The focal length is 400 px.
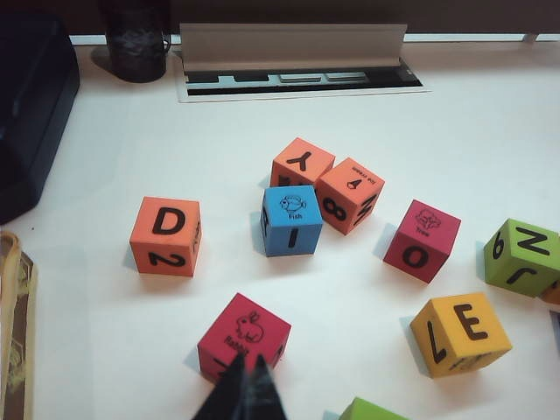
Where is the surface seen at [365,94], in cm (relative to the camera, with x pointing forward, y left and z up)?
(61.7, -12.1, 18.2)

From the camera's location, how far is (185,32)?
1.919 ft

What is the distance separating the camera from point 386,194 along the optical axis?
1.573 ft

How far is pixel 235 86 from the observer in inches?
23.25

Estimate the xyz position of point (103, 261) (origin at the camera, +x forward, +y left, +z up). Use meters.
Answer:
(0.376, 0.173, -0.047)

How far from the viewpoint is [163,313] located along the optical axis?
1.146 ft

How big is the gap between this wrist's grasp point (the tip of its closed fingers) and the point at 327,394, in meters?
0.256

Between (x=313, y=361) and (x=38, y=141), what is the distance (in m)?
0.343

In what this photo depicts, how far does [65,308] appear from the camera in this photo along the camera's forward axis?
0.343 meters

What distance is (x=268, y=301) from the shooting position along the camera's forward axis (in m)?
0.369

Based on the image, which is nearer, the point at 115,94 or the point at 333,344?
the point at 333,344

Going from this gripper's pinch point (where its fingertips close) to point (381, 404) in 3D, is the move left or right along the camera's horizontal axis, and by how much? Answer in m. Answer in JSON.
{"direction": "right", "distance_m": 0.085}

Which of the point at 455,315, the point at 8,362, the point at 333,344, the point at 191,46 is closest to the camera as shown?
the point at 8,362

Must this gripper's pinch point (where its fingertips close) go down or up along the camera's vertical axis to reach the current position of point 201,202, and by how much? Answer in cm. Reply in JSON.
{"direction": "up", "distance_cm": 4.7}

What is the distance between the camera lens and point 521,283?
1.299 feet

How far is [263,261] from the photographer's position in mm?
397

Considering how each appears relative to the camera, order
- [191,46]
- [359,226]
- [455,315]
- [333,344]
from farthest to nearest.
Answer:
[191,46]
[359,226]
[333,344]
[455,315]

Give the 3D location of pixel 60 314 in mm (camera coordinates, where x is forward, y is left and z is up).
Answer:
(339, 192, -88)

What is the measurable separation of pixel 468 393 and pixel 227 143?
1.223 ft

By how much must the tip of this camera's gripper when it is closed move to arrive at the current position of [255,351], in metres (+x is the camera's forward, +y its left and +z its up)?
(0.192, 0.014, -0.063)

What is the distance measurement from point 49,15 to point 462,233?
551 millimetres

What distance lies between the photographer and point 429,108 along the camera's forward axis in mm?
612

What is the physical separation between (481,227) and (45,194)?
1.581ft

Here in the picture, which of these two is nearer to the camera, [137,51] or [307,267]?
[307,267]

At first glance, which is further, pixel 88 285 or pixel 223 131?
pixel 223 131

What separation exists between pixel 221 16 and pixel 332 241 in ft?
1.321

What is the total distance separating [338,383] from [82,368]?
20.4 cm
